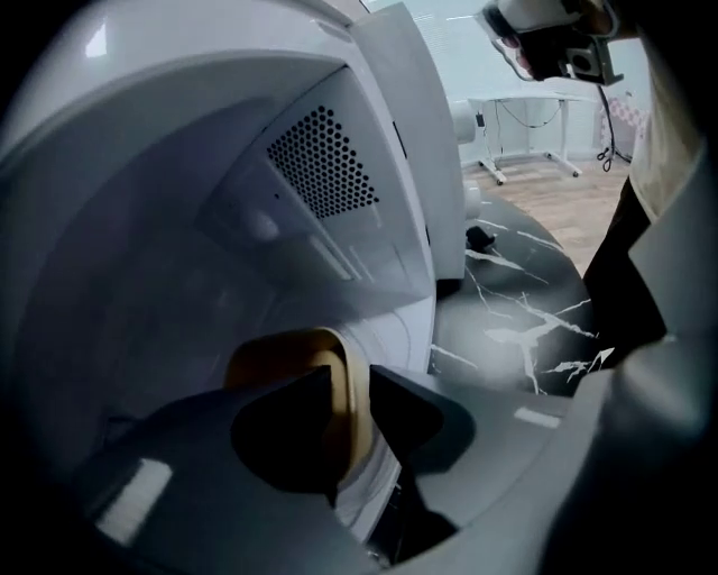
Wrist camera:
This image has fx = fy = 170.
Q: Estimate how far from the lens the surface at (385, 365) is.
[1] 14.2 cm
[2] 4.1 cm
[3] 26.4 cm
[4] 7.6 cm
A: [1]
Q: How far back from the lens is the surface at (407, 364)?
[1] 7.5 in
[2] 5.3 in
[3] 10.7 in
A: [2]
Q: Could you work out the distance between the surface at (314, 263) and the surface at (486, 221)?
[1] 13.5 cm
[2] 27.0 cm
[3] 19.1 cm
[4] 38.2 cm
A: [2]
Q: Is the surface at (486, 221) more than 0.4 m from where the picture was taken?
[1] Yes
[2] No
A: [2]
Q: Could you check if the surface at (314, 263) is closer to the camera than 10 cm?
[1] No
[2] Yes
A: [1]
